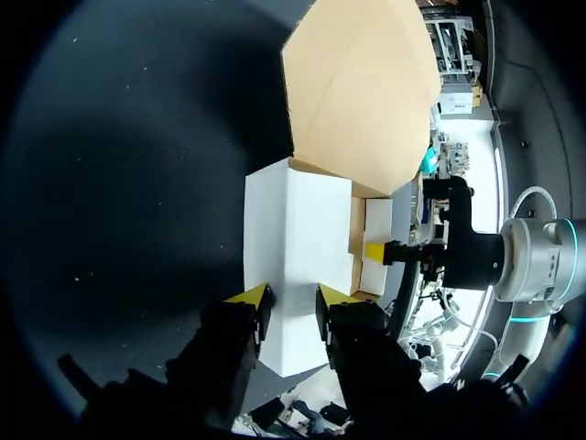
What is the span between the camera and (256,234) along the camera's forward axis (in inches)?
4.50

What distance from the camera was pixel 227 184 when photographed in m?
0.112

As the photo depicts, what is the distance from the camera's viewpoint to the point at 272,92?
130 mm

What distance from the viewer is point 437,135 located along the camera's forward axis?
134.09 inches

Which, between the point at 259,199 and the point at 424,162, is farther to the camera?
the point at 424,162

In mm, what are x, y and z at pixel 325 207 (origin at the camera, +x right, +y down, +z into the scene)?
(18, -4, 112)

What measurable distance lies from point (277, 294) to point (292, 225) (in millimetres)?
40

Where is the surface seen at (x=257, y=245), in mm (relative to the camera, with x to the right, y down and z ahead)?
(-22, 18, 114)

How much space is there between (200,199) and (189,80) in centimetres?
7.5

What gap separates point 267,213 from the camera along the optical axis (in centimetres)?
10.8

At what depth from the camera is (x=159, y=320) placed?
7.9 cm

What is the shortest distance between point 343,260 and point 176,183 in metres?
0.112

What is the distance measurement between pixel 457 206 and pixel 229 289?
0.228 m

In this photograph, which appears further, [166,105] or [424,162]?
[424,162]

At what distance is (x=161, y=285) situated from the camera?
3.26 inches

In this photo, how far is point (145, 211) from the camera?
76 millimetres

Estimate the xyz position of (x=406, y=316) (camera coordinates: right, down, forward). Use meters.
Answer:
(0.780, 0.705, 1.044)

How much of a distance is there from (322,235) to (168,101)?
0.120 m

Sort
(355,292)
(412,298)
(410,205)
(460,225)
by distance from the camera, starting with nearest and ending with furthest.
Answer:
(460,225) < (355,292) < (410,205) < (412,298)

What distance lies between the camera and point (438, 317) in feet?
3.147

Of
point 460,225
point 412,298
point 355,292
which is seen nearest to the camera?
point 460,225

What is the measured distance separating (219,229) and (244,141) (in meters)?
0.059

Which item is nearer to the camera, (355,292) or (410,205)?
(355,292)
